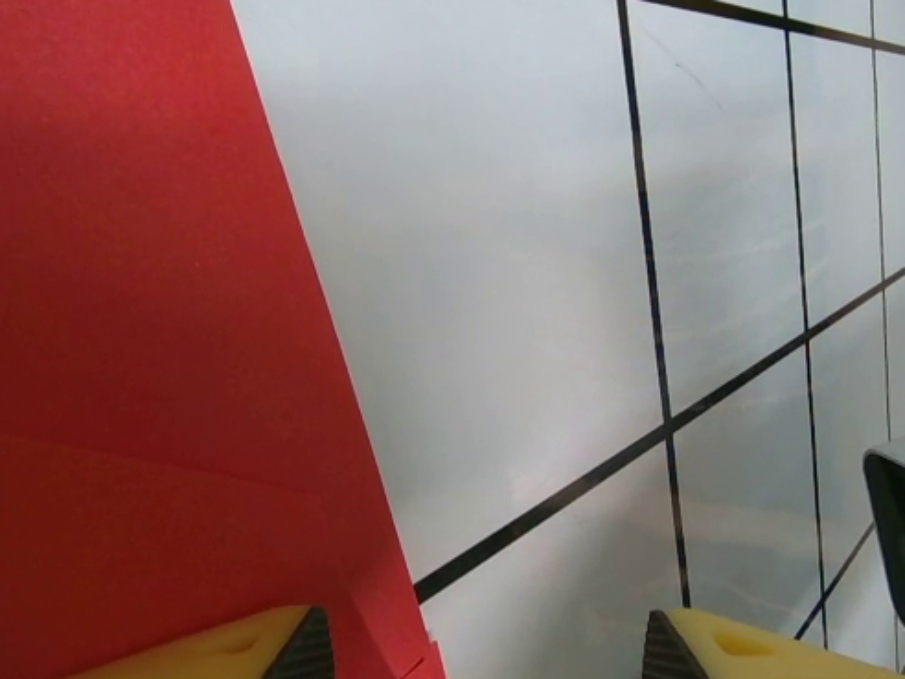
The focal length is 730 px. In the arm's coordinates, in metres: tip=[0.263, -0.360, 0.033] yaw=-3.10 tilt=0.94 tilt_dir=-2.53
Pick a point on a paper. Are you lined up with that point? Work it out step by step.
Paper: at (76, 297)
Spot straight below the gripper: (377, 605)
Error right in the picture ~ -0.041 m
Error up in the picture ~ 0.043 m
Picture right, in the arm's axes = (cos(yaw), sin(yaw)) = (cos(-3.10), sin(-3.10)) = (-0.999, -0.042)
Picture up, in the arm's axes = (-sin(yaw), cos(yaw)) = (0.042, -0.999)
Move = error right * picture right + error up * picture up = -0.041 * (-0.999, -0.042) + 0.043 * (0.042, -0.999) = (0.043, -0.041) m
New position = tip + move = (0.263, -0.360) + (0.043, -0.041) = (0.306, -0.401) m
Length of the move = sqrt(0.043**2 + (-0.041)**2) = 0.059 m
Lined up (within 0.02 m)? 0.059 >= 0.02, so no
